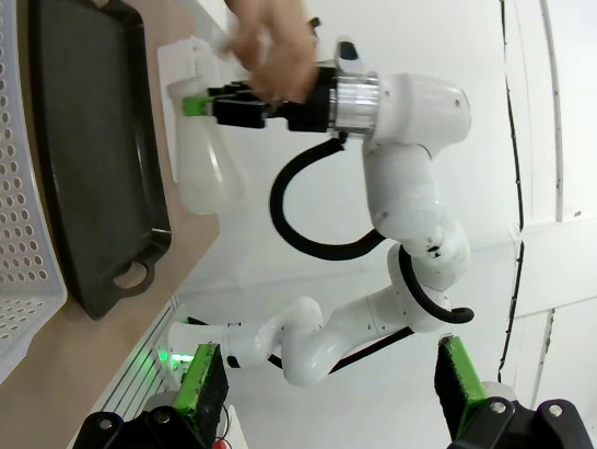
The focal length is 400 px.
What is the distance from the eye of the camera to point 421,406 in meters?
1.873

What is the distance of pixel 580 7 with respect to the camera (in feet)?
4.232

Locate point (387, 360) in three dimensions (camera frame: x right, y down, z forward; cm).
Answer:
(42.1, 65.0, 178.6)

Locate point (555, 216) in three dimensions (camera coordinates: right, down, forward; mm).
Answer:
(1196, -40, 1580)

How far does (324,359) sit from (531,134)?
131.4 cm

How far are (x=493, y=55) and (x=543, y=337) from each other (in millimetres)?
1442

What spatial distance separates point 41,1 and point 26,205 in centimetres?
22.7

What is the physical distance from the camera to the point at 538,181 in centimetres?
153.4

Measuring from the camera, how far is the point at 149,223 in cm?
59.8

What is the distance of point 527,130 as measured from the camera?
1.477m

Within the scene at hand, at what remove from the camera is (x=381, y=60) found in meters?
1.460

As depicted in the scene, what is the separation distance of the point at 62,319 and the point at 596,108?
2.038 meters

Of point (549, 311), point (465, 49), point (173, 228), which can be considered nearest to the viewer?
point (173, 228)

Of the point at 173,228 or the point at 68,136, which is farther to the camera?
the point at 173,228

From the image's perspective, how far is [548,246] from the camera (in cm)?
160.5

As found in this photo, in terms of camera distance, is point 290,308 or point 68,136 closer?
point 68,136

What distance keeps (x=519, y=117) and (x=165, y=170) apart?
144.9cm

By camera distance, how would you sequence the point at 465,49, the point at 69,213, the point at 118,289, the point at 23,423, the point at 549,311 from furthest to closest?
1. the point at 549,311
2. the point at 465,49
3. the point at 118,289
4. the point at 69,213
5. the point at 23,423

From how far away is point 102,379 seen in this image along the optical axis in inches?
15.36

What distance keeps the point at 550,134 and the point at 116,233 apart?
171.6 centimetres

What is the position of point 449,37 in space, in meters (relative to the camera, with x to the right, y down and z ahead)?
(0.604, -0.756, 1.401)

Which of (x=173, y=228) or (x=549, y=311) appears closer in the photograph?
(x=173, y=228)

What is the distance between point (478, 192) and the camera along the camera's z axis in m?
1.572
